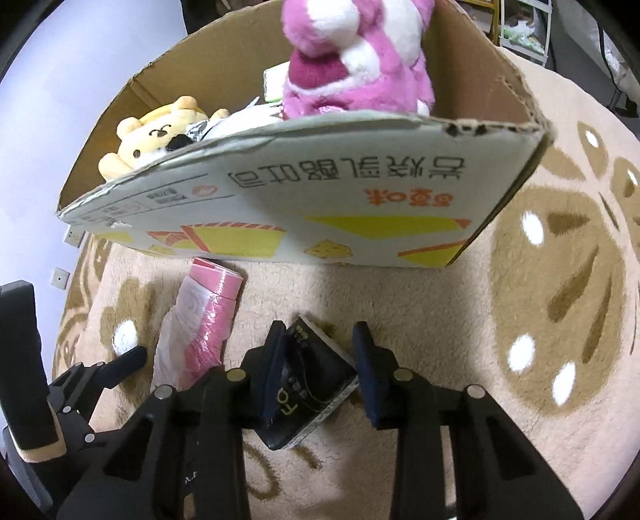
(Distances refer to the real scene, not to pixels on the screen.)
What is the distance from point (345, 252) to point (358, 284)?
2.9cm

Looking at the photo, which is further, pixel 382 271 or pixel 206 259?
pixel 206 259

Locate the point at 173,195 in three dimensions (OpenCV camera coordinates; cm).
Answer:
(-4.7, -2.3, 6.8)

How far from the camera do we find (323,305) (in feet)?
0.46

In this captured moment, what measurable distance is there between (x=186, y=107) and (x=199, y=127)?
26 mm

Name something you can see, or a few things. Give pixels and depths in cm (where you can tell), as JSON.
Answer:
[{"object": "beige carpet", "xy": [540, 281]}, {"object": "yellow bear plush", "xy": [155, 136], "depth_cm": 13.3}, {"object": "open box", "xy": [321, 200], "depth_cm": 6.8}, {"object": "pink roll pack", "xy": [204, 324], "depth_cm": 13.1}, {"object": "black tissue pack", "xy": [307, 380], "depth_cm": 10.7}, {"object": "pink plush", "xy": [356, 59], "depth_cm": 5.1}]

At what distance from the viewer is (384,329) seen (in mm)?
127

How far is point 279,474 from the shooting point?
11.2cm

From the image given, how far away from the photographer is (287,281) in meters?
0.15

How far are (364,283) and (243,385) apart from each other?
8.8 cm

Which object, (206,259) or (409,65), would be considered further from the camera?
(206,259)

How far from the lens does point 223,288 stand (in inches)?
5.40

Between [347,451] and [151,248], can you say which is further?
[151,248]

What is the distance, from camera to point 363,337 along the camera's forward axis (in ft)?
0.33

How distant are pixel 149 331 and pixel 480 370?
0.789ft

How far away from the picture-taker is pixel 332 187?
6.0 cm

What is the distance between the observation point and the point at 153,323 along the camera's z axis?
170 mm

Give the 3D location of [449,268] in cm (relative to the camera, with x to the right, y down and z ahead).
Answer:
(7.3, 0.2, 12.6)
